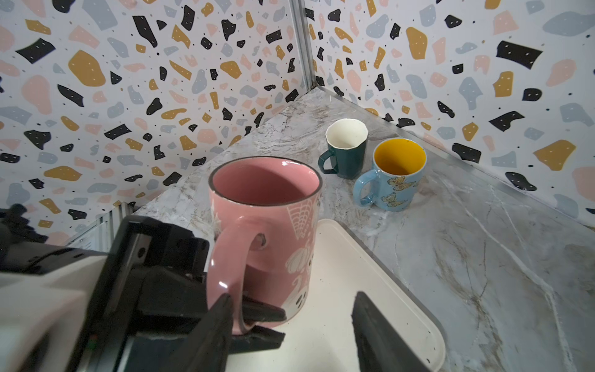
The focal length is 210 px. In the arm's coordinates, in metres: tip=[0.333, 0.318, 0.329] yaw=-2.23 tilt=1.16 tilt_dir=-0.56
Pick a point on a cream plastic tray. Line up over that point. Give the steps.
Cream plastic tray: at (319, 346)
Spot straight below the gripper: (335, 347)
Error right in the image ≈ -0.025 m
Error up in the image ≈ 0.001 m
Image right, in the arm's axes = (cos(yaw), sin(yaw)) = (cos(-2.23), sin(-2.23)) = (-0.612, -0.790)
Image up, in the arm's axes = (-sin(yaw), cos(yaw)) = (0.790, -0.612)
Move = error right · image right + error up · image up = -0.025 · (-0.612, -0.790) + 0.001 · (0.790, -0.612) = (0.016, 0.019) m
Goal = tip + move = (0.333, 0.318) + (0.016, 0.019) = (0.349, 0.337) m
Length of the move = √(0.016² + 0.019²) = 0.025 m
Already lined up (within 0.02 m)? 0.025 ≥ 0.02, so no
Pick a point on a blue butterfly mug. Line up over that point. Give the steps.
Blue butterfly mug: at (393, 177)
Spot straight below the gripper: (335, 347)
Error right in the image ≈ 0.130 m
Error up in the image ≈ 0.203 m
Image right, in the arm's axes = (cos(yaw), sin(yaw)) = (cos(-2.23), sin(-2.23)) = (-0.612, -0.790)
Image up, in the arm's axes = (-sin(yaw), cos(yaw)) = (0.790, -0.612)
Move = error right · image right + error up · image up = 0.130 · (-0.612, -0.790) + 0.203 · (0.790, -0.612) = (0.081, -0.227) m
Goal = tip + move = (0.333, 0.318) + (0.081, -0.227) = (0.414, 0.091) m
Length of the move = √(0.081² + (-0.227)²) = 0.241 m
Already lined up (within 0.02 m)? 0.241 ≥ 0.02, so no
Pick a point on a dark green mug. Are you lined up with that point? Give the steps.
Dark green mug: at (348, 130)
Spot straight below the gripper: (335, 347)
Error right in the image ≈ 0.082 m
Error up in the image ≈ 0.350 m
Image right, in the arm's axes = (cos(yaw), sin(yaw)) = (cos(-2.23), sin(-2.23)) = (-0.612, -0.790)
Image up, in the arm's axes = (-sin(yaw), cos(yaw)) = (0.790, -0.612)
Move = error right · image right + error up · image up = 0.082 · (-0.612, -0.790) + 0.350 · (0.790, -0.612) = (0.226, -0.279) m
Goal = tip + move = (0.333, 0.318) + (0.226, -0.279) = (0.559, 0.039) m
Length of the move = √(0.226² + (-0.279)²) = 0.359 m
Lined up (within 0.02 m)? 0.359 ≥ 0.02, so no
